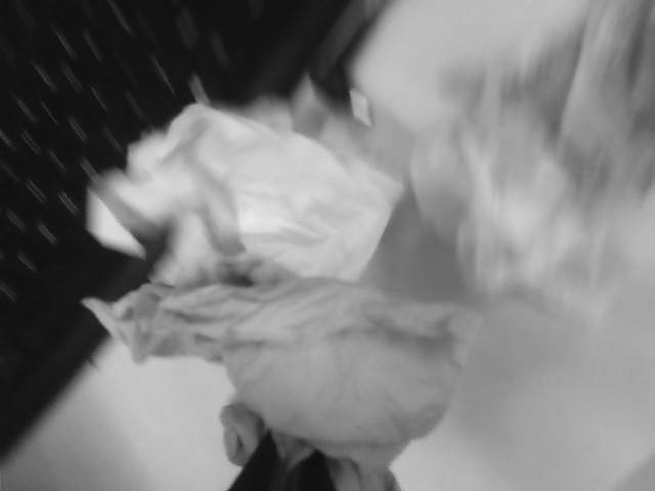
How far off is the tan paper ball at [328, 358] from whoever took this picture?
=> Roughly 10.3 centimeters.
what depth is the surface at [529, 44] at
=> Depth: 16.9 centimeters.
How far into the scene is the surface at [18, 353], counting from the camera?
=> Close to 22.7 centimeters.
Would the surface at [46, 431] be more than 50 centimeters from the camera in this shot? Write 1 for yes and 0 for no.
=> 0
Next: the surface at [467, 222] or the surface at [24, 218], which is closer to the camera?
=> The surface at [467, 222] is nearer.
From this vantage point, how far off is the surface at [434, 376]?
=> It's 10.5 centimeters away.
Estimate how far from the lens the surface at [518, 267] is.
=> I'd say 16.5 centimeters.
